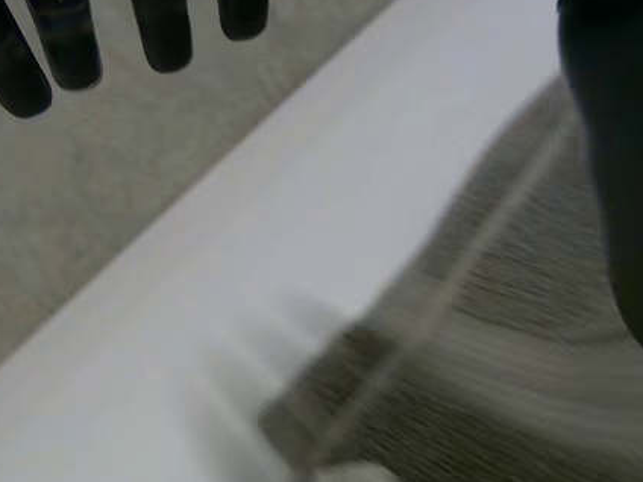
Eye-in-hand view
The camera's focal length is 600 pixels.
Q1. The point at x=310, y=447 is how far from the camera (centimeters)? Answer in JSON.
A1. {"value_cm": 25}

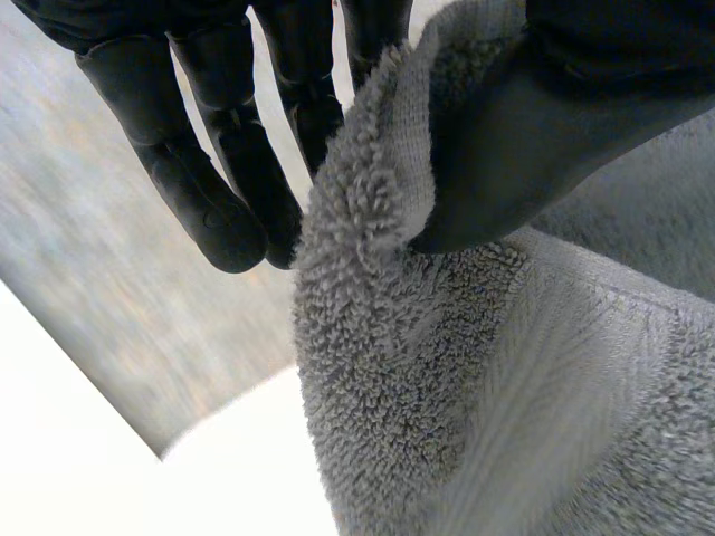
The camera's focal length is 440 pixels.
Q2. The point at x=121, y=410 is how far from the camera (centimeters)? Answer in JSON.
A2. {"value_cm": 61}

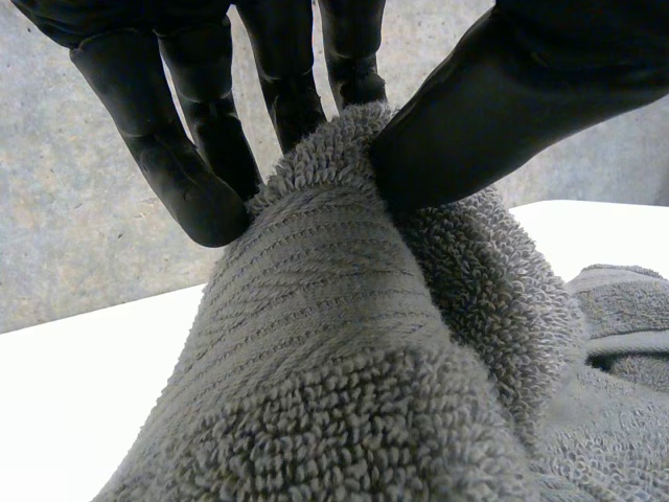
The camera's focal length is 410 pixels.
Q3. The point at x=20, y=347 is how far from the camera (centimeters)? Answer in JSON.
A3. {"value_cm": 49}

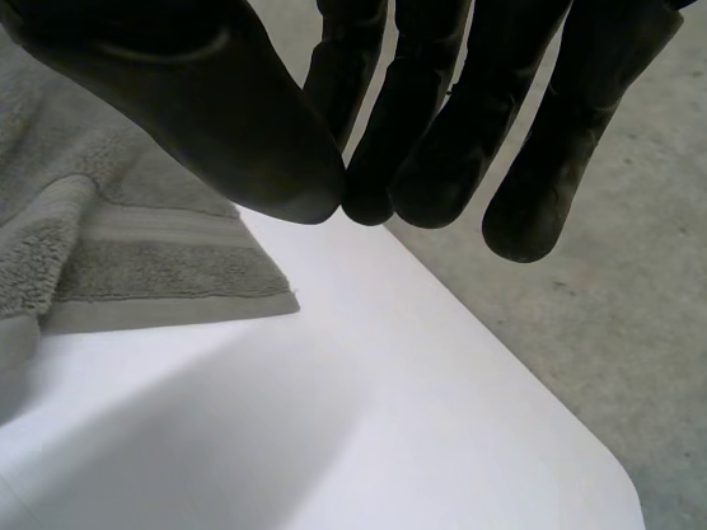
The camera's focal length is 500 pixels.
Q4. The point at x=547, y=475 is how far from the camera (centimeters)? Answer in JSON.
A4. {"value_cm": 48}

